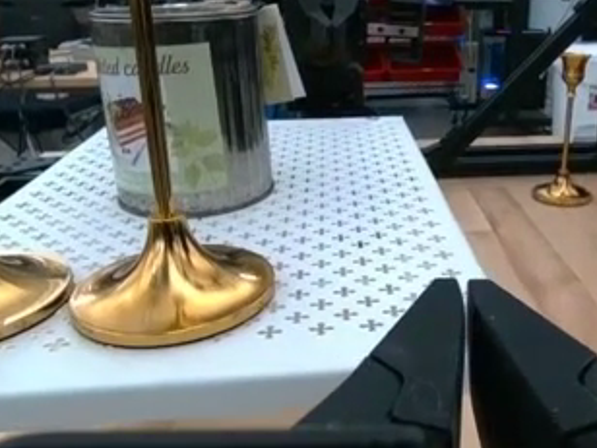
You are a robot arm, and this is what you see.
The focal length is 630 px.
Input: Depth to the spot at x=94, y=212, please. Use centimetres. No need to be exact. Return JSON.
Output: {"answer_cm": 32}
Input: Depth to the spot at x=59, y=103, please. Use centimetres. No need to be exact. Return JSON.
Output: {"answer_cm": 272}
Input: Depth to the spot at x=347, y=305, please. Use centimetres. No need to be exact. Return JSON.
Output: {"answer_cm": 21}
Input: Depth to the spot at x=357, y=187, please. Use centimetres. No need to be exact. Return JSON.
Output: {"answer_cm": 33}
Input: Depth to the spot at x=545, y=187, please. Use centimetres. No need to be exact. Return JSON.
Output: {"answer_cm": 69}
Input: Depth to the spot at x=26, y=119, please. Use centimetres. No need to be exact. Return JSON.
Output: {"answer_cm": 271}
